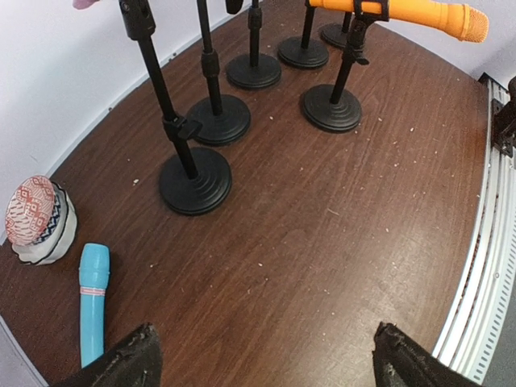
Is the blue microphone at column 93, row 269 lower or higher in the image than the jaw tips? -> The blue microphone at column 93, row 269 is higher in the image.
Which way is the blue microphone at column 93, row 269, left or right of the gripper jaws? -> I'd say left.
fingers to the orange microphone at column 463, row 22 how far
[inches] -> approx 14.3 in
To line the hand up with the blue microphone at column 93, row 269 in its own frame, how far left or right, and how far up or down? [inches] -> You'd move 9.2 in left and 4.8 in down.
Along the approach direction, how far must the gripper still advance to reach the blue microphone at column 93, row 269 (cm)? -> Approximately 17.7 cm.
